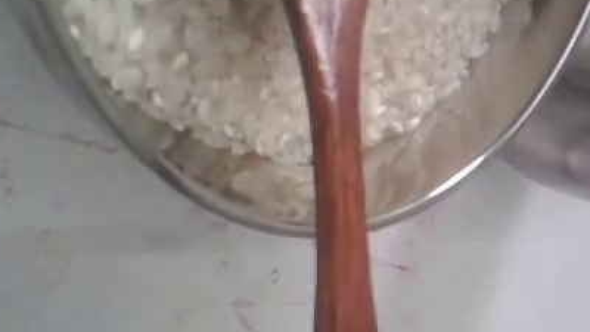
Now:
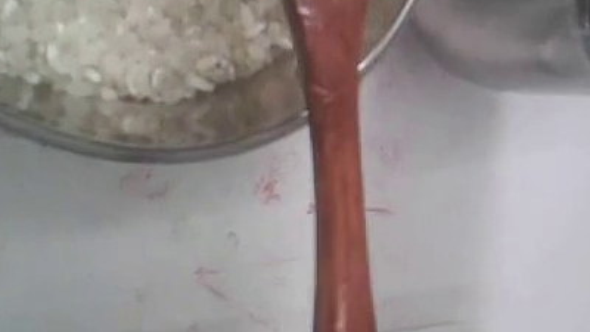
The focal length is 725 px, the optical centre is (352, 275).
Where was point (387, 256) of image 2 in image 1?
[400, 312]
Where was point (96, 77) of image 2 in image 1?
[231, 132]
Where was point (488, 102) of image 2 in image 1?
[521, 190]
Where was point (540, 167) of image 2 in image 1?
[546, 251]
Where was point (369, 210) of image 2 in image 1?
[395, 268]
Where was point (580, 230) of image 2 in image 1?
[564, 313]
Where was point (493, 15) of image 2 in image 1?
[562, 123]
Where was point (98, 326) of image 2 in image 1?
out of view
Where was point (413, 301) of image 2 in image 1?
out of view
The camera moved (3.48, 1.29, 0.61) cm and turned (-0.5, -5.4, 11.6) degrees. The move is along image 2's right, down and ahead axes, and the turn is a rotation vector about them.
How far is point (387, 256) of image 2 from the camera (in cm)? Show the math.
Same point in image 1: (400, 312)
Lens distortion: small
With the camera's turn undone = (400, 312) rotated by (0.5, 5.4, -11.6) degrees = (475, 289)
Shift in x = 475 − 387 = 88 px
Pixels from centre = 475 − 352 = 123 px
Depth = (focal length × move right − pixels from centre × move ahead) / shift = (725 × 3.48 − 123 × 0.61) / 88 = (2523 − 75.03) / 88 = 2447.97 / 88 = 27.8 cm
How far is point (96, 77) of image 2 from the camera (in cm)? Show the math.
Same point in image 1: (231, 132)
Lens distortion: small
With the camera's turn undone = (231, 132) rotated by (0.5, 5.4, -11.6) degrees = (273, 147)
Shift in x = 273 − 96 = 177 px
Pixels from centre = 273 − 352 = -79 px
Depth = (focal length × move right − pixels from centre × move ahead) / shift = (725 × 3.48 − (-79) × 0.61) / 177 = (2523 − (-48.19)) / 177 = 2571.19 / 177 = 14.5 cm
